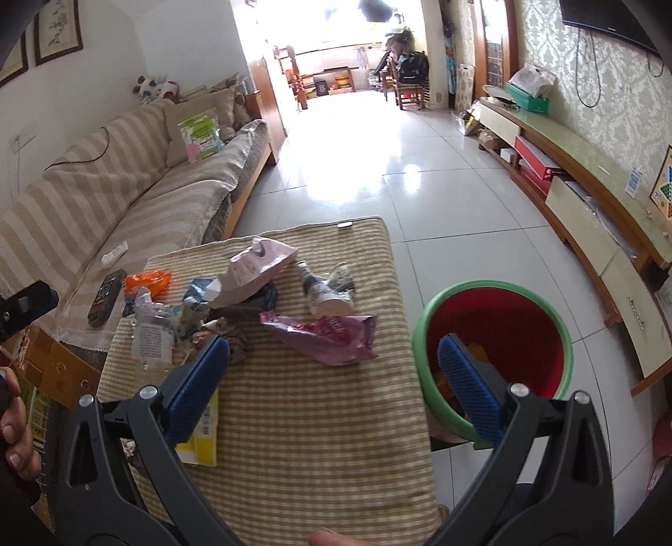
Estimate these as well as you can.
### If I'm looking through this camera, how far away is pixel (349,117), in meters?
Around 2.445 meters.

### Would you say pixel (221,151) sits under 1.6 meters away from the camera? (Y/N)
Y

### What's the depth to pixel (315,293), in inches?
It's roughly 12.1 inches from the lens.

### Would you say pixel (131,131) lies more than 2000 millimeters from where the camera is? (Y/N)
N

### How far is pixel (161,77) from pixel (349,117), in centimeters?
Best guess: 191.4 centimeters.

